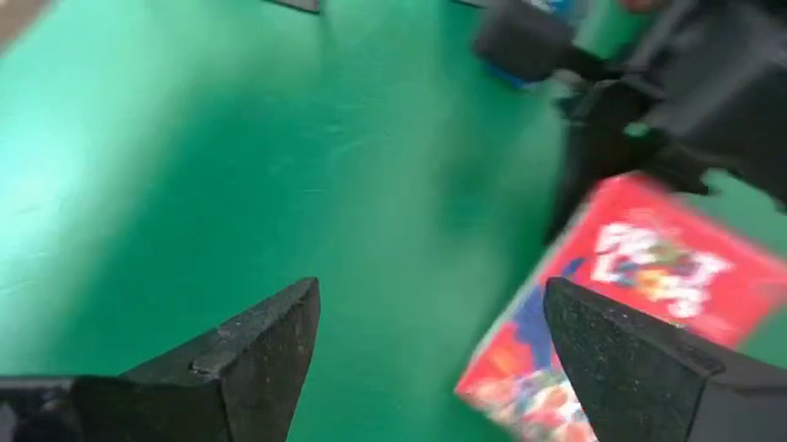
The box near (x=641, y=249) - right of the hand or not?
Options: Yes | No
Answer:
Yes
Robot self-check: advance 9.2 cm in gripper direction; still short of the box near (x=641, y=249)?
Options: No | Yes
Answer:
No
